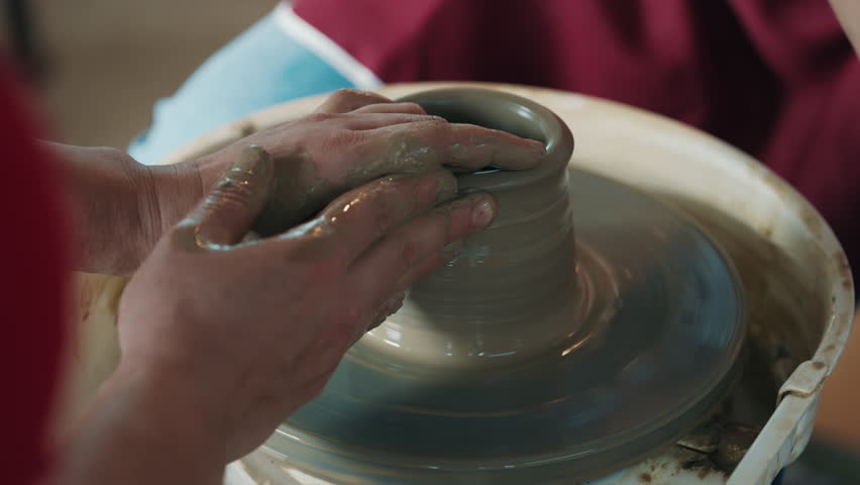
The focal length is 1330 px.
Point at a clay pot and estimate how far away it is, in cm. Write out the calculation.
Position in the image: (500, 257)
Edge pixels: (467, 366), (534, 103)
Apparent span = √((534 − 467)² + (366 − 103)²) = 271 px
Real span ≈ 15.0 cm
Distance = focal length × real span ÷ apparent span = 1330 × 15.0 ÷ 271 = 73.6 cm
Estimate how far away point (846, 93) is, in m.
0.992
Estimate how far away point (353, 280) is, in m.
0.624
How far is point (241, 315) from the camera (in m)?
0.582
